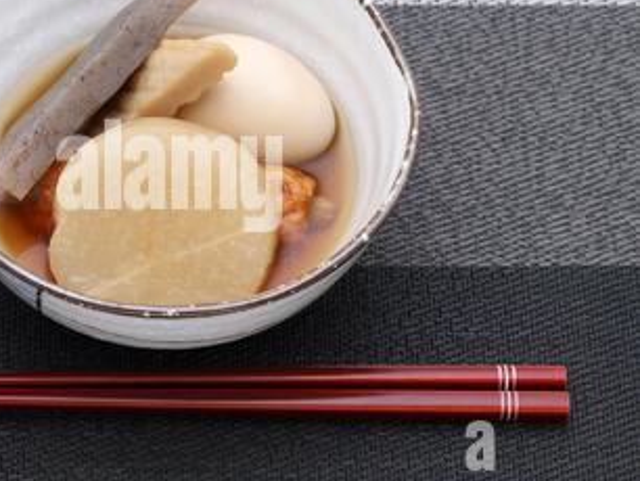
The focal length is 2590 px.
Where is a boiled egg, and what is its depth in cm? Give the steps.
Location: (266, 101)
Edges: (203, 38), (333, 132)
Size in the image = √((333 - 203)² + (132 - 38)²) = 160 px
Actual size ≈ 4.7 cm
Distance = focal length · actual size / size in the image = 2590 · 4.7 / 160 = 76.1 cm
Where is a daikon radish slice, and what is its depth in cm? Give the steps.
Location: (162, 224)
Edges: (55, 216), (279, 218)
Size in the image = √((279 - 55)² + (218 - 216)²) = 224 px
Actual size ≈ 6.2 cm
Distance = focal length · actual size / size in the image = 2590 · 6.2 / 224 = 71.7 cm
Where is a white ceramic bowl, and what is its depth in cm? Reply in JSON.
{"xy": [229, 3], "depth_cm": 77.6}
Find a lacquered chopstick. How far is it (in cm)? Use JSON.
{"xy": [226, 400], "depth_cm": 73.2}
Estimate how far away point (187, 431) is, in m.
0.734
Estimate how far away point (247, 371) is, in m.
0.734
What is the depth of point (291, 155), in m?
0.765
